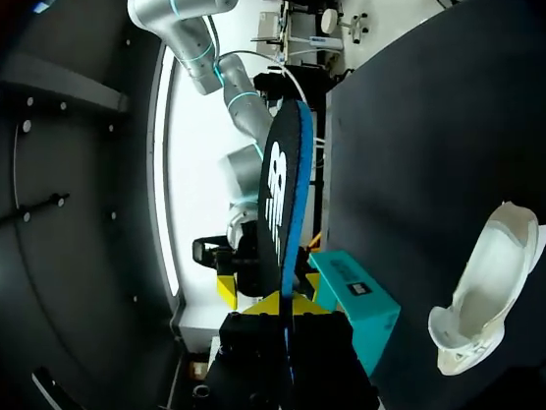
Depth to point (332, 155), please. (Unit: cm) around 85.1 cm
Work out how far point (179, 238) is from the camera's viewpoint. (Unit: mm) around 3236 mm
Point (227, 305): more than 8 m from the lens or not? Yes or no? no
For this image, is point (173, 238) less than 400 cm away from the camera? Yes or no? yes
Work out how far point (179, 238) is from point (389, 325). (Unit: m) around 3.422 m
